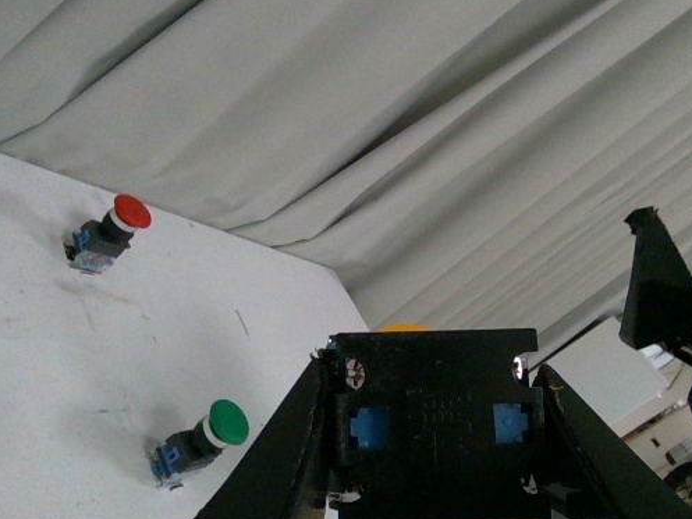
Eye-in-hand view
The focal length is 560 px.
> Of the spot at pixel (439, 306) and the spot at pixel (234, 326), which is a longer way from the camera?
The spot at pixel (439, 306)
> The spot at pixel (340, 57) vs the spot at pixel (333, 489), which is nearer the lens?
The spot at pixel (333, 489)
> dist the spot at pixel (151, 269) to the spot at pixel (234, 326), in centimeters?
~12.1 centimetres
> Give the depth of the spot at pixel (547, 148) relative to the camera. Use centimeters.
~96.4 centimetres
> Check which of the spot at pixel (151, 269) and the spot at pixel (511, 167) is farther from the camera.
The spot at pixel (511, 167)
